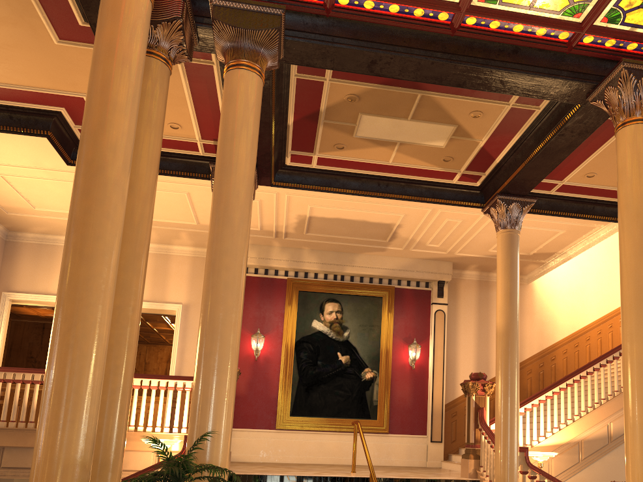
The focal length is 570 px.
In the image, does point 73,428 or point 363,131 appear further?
point 363,131

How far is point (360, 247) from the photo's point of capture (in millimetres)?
12766

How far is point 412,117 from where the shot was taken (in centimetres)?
759

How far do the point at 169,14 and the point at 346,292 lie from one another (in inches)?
340

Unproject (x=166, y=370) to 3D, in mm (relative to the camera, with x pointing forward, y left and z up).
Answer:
(17733, 4795, -4057)

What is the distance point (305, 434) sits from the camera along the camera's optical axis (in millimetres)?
12119

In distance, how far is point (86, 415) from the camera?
367 cm

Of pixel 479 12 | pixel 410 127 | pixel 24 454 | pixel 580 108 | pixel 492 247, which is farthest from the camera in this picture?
pixel 492 247

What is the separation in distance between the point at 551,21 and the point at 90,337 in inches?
198

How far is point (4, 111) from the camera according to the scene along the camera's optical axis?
26.7ft

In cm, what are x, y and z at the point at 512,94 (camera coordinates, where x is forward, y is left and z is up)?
(645, -208, 159)

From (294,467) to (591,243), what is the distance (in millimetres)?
7356

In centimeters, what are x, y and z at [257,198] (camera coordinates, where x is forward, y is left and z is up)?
(1066, 115, 73)

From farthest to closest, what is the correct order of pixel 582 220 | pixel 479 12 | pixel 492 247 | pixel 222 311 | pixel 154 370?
pixel 154 370 → pixel 492 247 → pixel 582 220 → pixel 479 12 → pixel 222 311

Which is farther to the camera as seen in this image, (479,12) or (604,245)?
(604,245)

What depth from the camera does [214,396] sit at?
4.50m

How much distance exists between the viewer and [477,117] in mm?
7460

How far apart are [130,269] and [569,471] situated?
7.99 m

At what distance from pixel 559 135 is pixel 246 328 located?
26.3 ft

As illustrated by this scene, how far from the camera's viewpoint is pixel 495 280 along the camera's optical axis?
13.9 metres

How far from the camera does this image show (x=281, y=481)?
27.1ft

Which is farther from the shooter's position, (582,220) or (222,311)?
(582,220)

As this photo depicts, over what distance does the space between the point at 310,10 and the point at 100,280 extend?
135 inches
